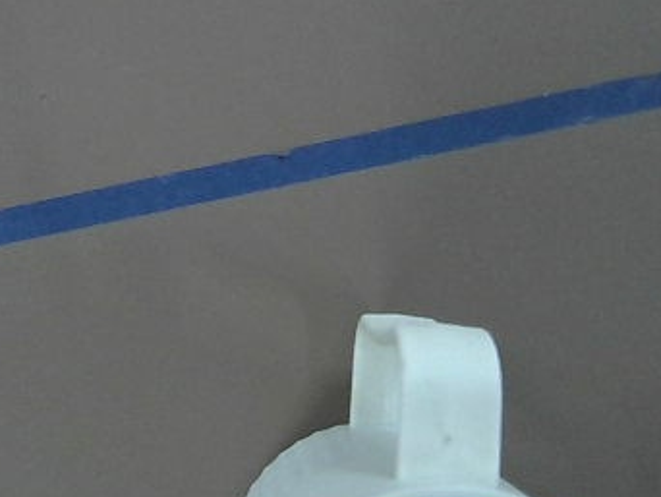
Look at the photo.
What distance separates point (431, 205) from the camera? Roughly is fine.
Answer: 25cm.
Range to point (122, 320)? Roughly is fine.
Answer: 25cm.
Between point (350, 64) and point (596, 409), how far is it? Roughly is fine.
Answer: 12cm.
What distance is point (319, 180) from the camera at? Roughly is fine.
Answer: 25cm.
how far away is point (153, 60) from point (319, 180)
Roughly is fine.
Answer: 6cm.
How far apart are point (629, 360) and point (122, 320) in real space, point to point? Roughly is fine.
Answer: 14cm.
